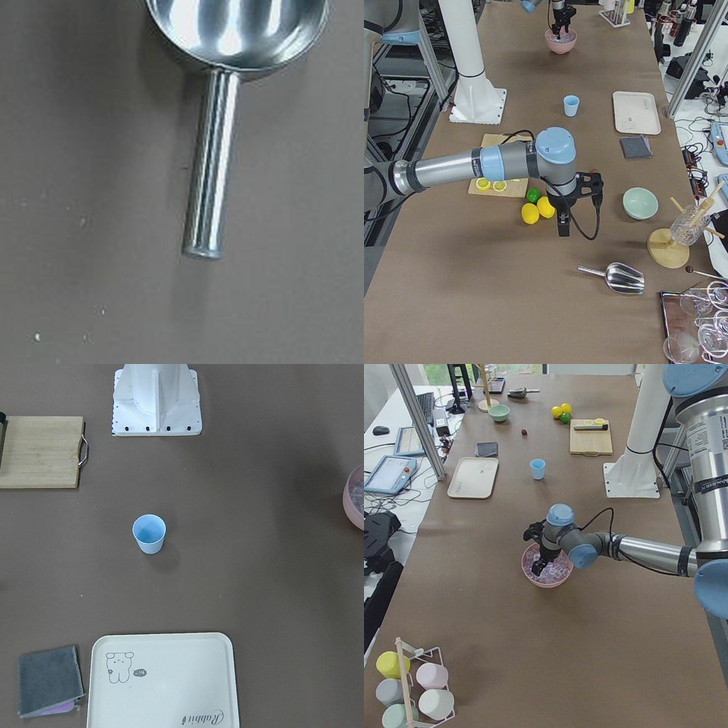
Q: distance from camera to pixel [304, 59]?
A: Roughly 452mm
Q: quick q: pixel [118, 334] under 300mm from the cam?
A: No
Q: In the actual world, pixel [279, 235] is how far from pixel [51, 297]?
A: Roughly 130mm
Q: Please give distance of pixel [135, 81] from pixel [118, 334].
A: Roughly 139mm
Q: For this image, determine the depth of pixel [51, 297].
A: Roughly 415mm
